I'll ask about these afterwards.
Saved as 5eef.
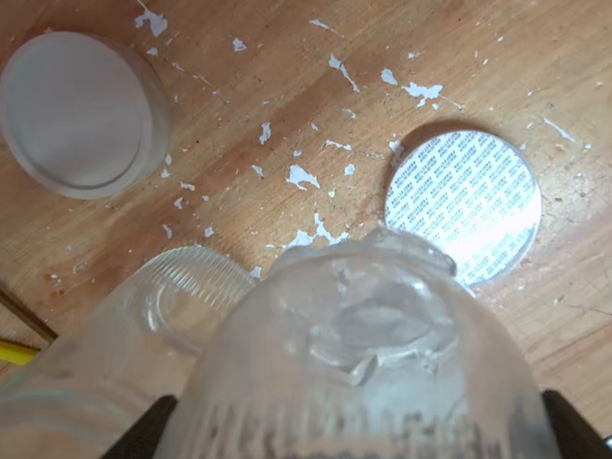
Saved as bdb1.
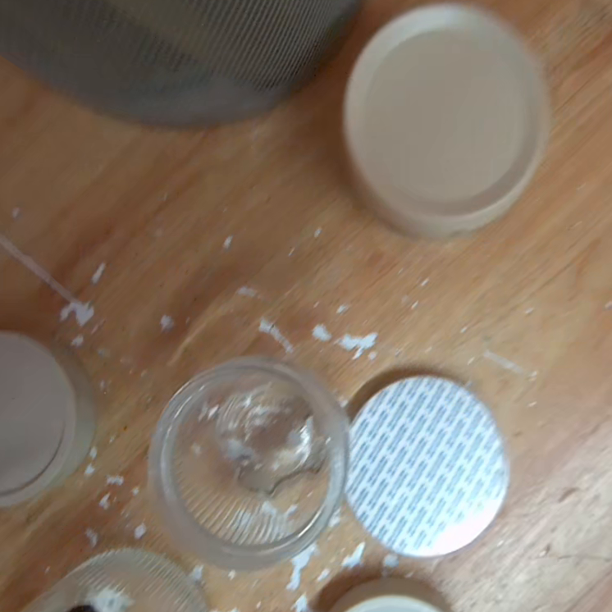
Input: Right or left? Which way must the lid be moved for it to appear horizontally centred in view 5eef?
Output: right
